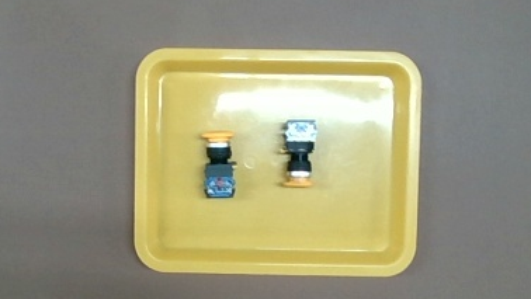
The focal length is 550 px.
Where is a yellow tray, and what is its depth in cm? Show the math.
Pixel: (350, 223)
Edges: (134, 159), (417, 164)
Size in the image = √((417 − 134)² + (164 − 159)²) = 283 px
Real size ≈ 33.4 cm
Distance from the camera = focal length × real size / size in the image = 550 × 33.4 / 283 = 64.9 cm
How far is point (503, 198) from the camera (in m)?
0.657
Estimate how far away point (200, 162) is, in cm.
66.8
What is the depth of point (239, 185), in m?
0.667
